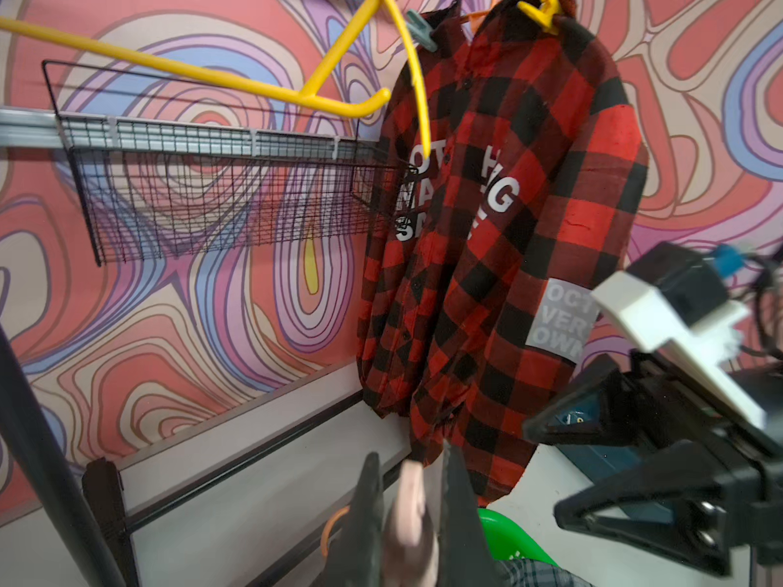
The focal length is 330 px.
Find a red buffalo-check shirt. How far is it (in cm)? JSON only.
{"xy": [533, 169], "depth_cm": 35.0}
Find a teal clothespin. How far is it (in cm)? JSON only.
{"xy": [419, 29], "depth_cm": 45.4}
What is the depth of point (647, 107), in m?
0.580
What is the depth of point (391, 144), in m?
0.544
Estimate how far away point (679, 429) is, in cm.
18.6
